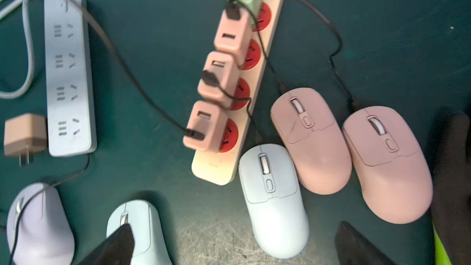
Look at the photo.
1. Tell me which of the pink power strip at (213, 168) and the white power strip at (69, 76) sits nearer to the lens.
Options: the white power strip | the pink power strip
the pink power strip
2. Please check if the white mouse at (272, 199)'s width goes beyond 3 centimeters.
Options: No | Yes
Yes
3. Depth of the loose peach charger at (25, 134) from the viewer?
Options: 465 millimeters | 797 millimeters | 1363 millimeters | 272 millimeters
272 millimeters
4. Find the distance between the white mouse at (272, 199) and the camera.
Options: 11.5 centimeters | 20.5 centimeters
20.5 centimeters
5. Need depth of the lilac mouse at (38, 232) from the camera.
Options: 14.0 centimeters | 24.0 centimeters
24.0 centimeters
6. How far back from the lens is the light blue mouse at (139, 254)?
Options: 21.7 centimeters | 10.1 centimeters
21.7 centimeters
